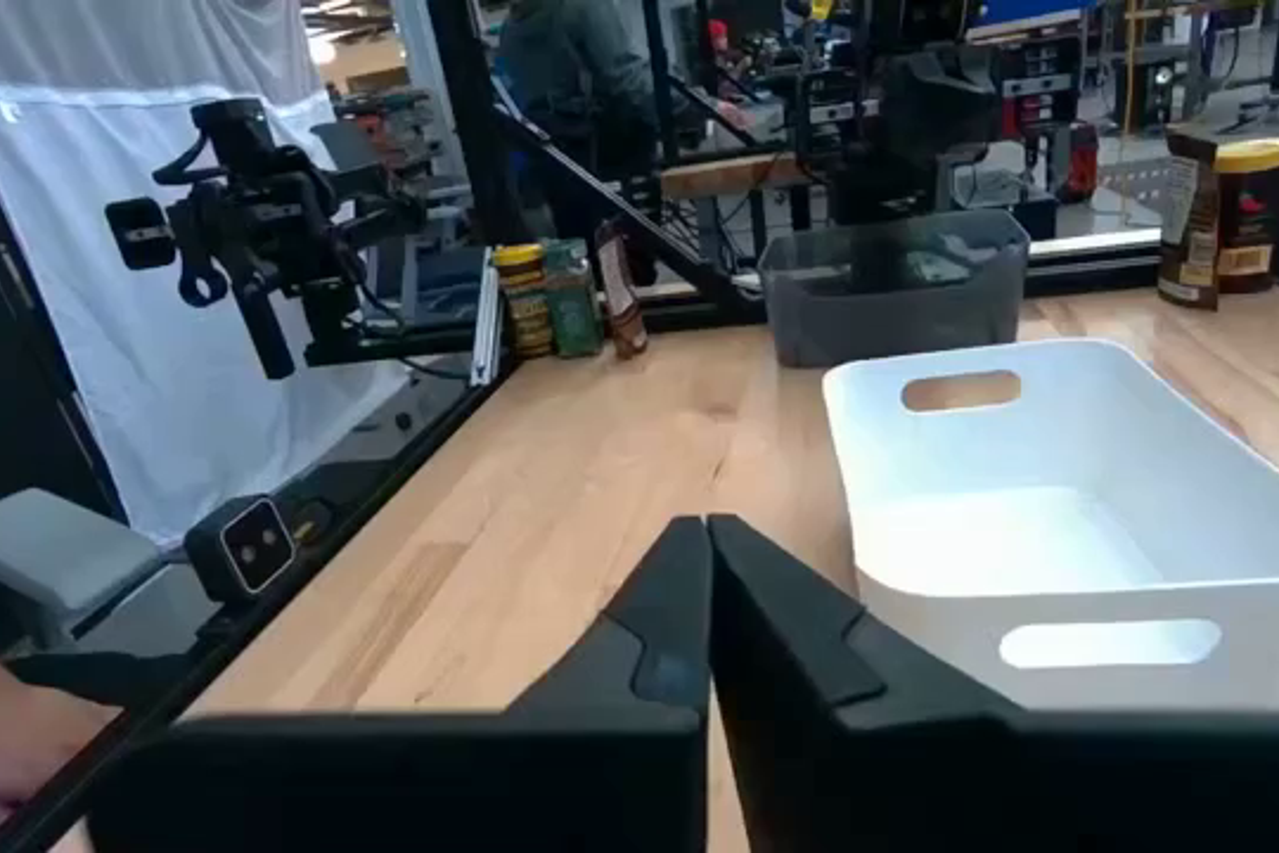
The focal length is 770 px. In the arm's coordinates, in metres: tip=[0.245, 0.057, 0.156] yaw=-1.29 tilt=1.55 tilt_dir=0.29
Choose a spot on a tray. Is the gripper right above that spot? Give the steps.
Tray: at (1097, 484)
Spot straight below the gripper: below the image
Error right in the image ≈ 0.209 m
Error up in the image ≈ 0.251 m
Image right, in the arm's axes = (cos(yaw), sin(yaw)) = (cos(-1.29), sin(-1.29)) = (0.277, -0.961)
Image up, in the arm's axes = (-sin(yaw), cos(yaw)) = (0.961, 0.277)
Move = error right × image right + error up × image up = 0.209 × (0.277, -0.961) + 0.251 × (0.961, 0.277) = (0.299, -0.131) m
Target = tip + move = (0.245, 0.057) + (0.299, -0.131) = (0.544, -0.074) m
Length of the move = √(0.299² + (-0.131)²) = 0.326 m
Lined up (within 0.02 m)? 0.326 ≥ 0.02, so no
